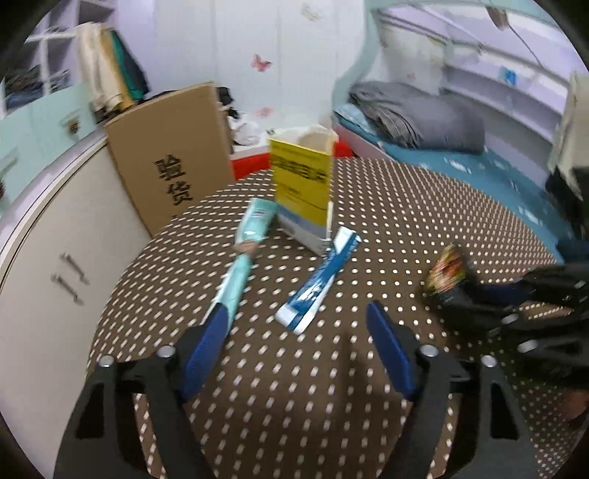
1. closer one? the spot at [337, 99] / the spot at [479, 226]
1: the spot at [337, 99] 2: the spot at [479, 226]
2
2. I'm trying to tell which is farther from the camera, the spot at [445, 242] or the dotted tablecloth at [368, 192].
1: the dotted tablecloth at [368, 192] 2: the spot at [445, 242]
1
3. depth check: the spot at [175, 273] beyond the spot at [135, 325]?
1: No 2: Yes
2
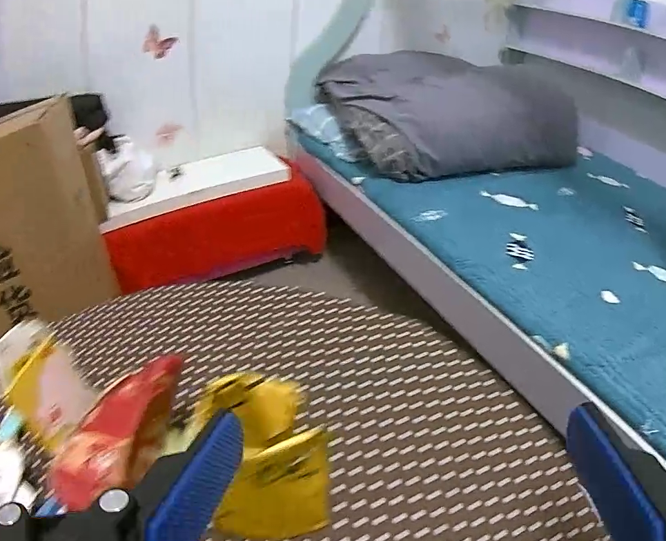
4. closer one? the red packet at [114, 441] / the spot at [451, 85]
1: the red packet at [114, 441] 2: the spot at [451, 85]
1
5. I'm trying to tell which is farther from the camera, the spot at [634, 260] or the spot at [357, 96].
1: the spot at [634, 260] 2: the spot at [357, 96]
2
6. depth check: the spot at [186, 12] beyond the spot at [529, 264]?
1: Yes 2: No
1
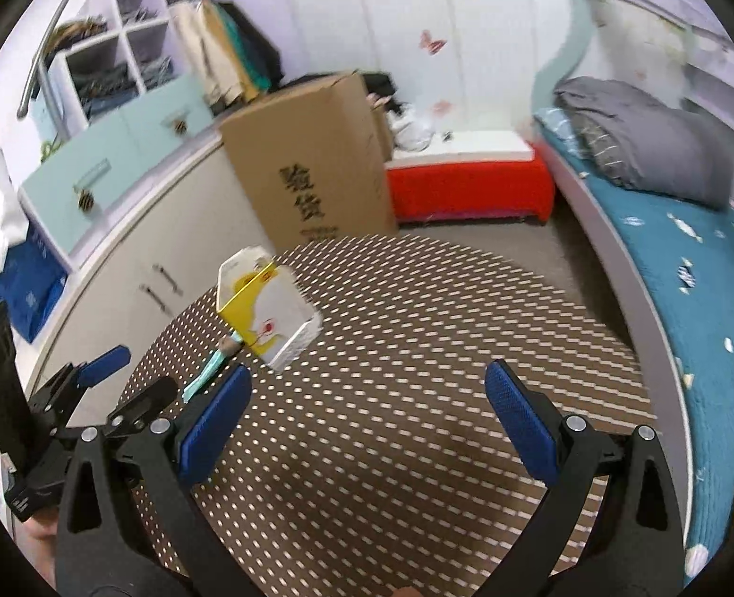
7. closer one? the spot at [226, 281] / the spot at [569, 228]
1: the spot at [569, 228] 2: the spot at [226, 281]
2
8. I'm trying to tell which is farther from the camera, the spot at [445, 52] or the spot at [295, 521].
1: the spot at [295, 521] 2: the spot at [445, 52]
2
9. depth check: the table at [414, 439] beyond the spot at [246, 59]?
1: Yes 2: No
2
